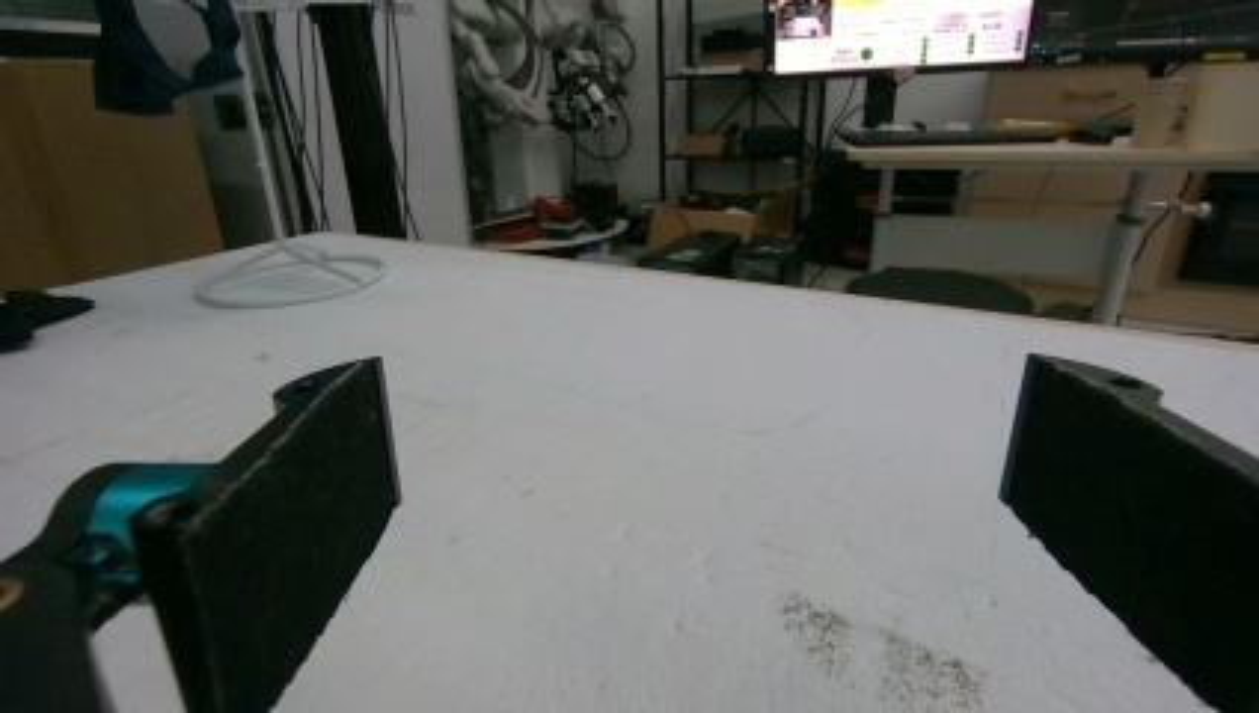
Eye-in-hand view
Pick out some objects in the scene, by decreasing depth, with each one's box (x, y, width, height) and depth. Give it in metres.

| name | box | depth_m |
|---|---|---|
| cardboard box | [677, 134, 53, 23] | 3.056 |
| black metal shelf | [656, 0, 169, 199] | 2.924 |
| cardboard box | [698, 48, 65, 23] | 2.917 |
| cardboard box | [647, 178, 167, 72] | 2.662 |
| white desk | [846, 143, 413, 181] | 1.543 |
| black keyboard | [837, 128, 223, 21] | 1.412 |
| cardboard box | [0, 59, 223, 229] | 1.293 |
| black stool | [846, 267, 190, 48] | 1.170 |
| white wire stand | [193, 0, 193, 309] | 0.546 |
| dark blue cloth | [95, 0, 148, 116] | 0.391 |
| white desk | [0, 238, 1259, 475] | 0.235 |

